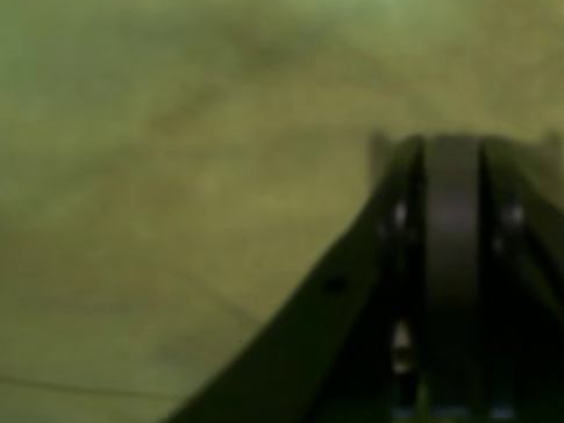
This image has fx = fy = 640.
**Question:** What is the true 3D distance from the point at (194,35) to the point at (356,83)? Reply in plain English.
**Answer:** They're about 1.1 inches apart.

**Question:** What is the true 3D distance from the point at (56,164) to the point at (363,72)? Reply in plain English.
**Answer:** They're about 2.4 inches apart.

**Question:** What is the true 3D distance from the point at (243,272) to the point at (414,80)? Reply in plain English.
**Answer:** They're about 1.9 inches apart.

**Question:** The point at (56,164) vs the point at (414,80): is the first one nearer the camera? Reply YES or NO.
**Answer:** NO

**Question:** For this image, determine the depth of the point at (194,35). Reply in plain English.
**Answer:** 4.7 inches.

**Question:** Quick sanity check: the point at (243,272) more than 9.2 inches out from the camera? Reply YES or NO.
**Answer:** NO

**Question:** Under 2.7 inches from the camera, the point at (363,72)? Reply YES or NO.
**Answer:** NO

